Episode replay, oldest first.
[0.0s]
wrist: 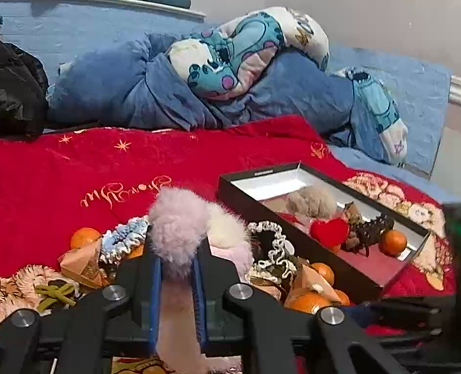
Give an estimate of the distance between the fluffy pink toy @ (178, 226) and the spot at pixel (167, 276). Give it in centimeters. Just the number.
1.9
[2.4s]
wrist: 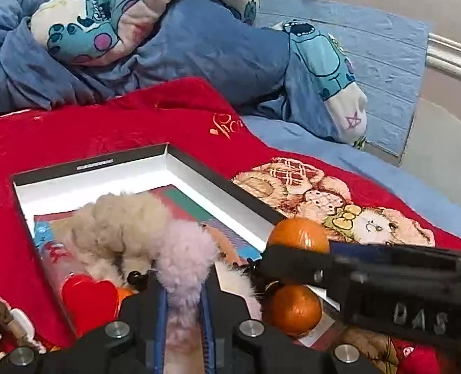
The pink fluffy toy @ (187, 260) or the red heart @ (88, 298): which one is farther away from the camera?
red heart
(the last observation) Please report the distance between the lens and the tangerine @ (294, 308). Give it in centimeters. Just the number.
20.4
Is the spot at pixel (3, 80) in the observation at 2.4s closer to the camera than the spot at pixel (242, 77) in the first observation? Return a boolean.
true
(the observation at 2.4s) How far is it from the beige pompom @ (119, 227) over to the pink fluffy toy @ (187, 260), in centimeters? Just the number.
12.4
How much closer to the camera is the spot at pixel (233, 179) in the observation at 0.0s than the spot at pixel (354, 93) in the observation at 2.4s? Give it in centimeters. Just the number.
15.7
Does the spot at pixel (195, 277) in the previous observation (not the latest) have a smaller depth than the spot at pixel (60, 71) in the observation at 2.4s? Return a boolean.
true
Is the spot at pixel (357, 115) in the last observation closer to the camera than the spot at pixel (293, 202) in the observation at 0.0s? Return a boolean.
false
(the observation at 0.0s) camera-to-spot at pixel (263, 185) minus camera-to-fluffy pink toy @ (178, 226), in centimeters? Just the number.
44.2
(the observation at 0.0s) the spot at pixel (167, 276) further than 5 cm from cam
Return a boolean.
true
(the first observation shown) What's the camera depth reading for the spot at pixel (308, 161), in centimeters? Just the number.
71.4
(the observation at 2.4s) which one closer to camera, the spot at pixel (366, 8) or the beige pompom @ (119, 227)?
beige pompom @ (119, 227)
